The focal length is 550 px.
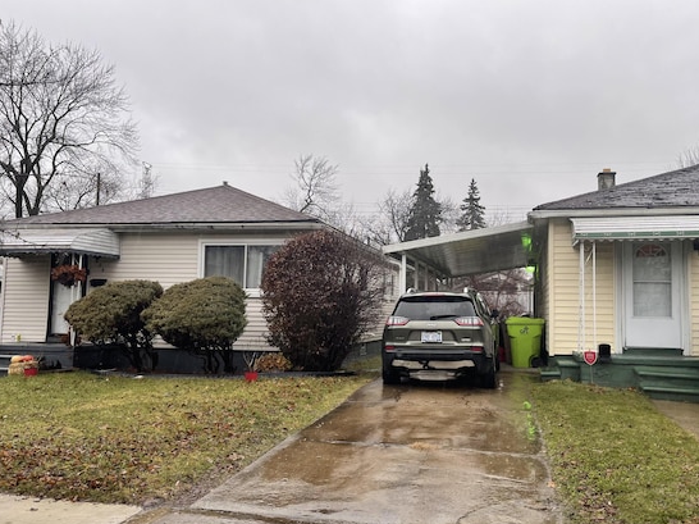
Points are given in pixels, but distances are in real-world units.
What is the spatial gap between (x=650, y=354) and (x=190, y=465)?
832cm

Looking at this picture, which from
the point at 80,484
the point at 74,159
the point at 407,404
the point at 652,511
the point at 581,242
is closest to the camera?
the point at 652,511

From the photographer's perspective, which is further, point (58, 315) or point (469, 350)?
point (58, 315)

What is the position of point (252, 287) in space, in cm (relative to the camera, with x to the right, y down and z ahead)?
(-225, 60, 1284)

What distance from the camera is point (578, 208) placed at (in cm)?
1006

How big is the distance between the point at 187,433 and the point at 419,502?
2.96 metres

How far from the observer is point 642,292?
1002cm

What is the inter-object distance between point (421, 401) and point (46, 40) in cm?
1995

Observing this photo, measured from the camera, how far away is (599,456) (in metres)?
5.10

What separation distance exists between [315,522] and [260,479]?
107 centimetres

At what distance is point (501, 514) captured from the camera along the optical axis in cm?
389

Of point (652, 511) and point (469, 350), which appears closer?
point (652, 511)

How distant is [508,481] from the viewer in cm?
461

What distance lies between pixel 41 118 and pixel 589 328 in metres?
27.5

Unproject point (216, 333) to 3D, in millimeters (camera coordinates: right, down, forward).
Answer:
(-2507, 1359, 10461)

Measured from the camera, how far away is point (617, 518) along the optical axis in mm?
3718

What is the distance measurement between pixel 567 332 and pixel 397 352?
3.66 metres

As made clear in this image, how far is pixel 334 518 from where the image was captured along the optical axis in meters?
3.85

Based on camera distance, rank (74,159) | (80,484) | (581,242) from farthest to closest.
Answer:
(74,159) > (581,242) > (80,484)

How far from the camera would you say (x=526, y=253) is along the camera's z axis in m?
17.3

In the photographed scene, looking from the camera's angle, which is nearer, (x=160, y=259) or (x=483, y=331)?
(x=483, y=331)

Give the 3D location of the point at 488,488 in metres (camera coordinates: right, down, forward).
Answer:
(1.12, 1.83, 4.42)

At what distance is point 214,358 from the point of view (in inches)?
458
